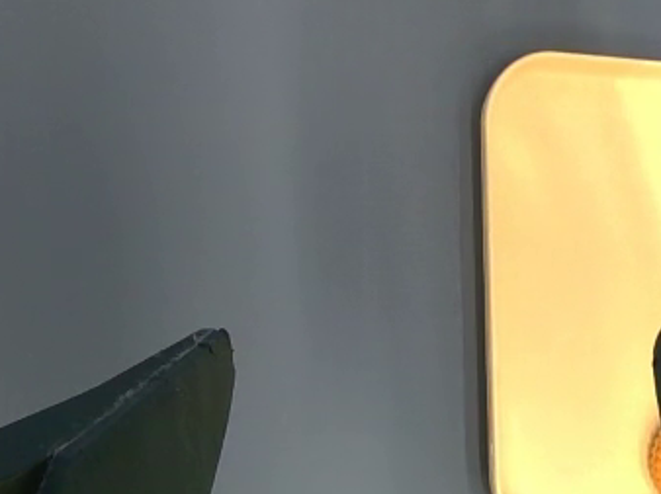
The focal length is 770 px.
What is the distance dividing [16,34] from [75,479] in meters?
0.246

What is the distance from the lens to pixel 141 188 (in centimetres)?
30.4

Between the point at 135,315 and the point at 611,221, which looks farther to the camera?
the point at 611,221

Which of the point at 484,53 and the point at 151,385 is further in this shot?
the point at 484,53

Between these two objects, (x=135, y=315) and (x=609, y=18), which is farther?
(x=609, y=18)

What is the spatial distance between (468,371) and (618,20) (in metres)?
0.183

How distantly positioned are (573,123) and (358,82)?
0.102 m

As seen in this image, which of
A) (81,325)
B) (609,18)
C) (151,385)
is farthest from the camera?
(609,18)

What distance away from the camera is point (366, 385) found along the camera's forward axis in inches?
12.51

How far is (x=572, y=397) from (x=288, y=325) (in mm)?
133

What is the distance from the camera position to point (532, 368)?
331 millimetres

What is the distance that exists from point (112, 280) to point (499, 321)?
0.159 m

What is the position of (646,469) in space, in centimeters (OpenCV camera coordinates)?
(14.8, 10.5, 34.1)

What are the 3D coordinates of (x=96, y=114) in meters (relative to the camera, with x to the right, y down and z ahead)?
(-0.087, -0.050, 0.302)

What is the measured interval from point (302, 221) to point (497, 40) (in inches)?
4.81

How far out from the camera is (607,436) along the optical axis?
1.108ft

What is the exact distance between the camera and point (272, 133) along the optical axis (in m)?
0.315

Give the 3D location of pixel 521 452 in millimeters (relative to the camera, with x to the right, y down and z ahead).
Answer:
(84, 91, 328)

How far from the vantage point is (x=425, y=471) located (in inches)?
12.65

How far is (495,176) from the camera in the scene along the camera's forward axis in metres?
0.331

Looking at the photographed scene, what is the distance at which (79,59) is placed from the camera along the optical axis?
0.992ft

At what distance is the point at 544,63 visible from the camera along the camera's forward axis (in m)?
0.334

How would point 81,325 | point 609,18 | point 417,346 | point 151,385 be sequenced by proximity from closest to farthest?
point 151,385 → point 81,325 → point 417,346 → point 609,18
